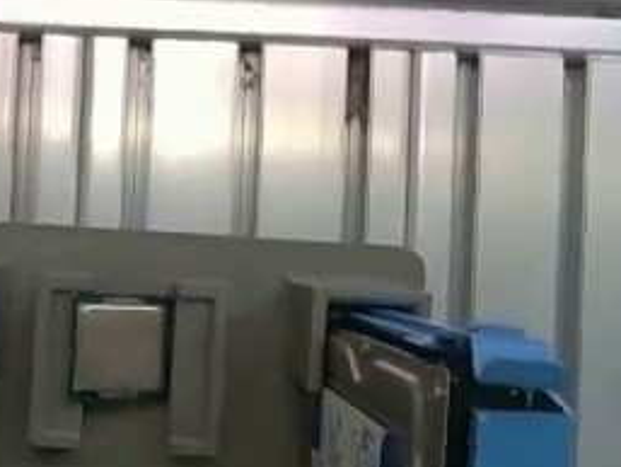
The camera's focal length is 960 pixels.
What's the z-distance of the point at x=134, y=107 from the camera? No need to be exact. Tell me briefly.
The point at x=134, y=107 lies at roughly 35 cm from the camera.

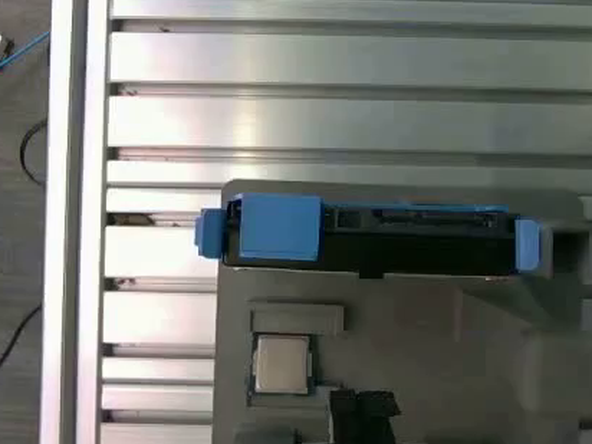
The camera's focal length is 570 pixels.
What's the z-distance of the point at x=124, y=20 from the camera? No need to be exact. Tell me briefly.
The point at x=124, y=20 lies at roughly 36 cm from the camera.

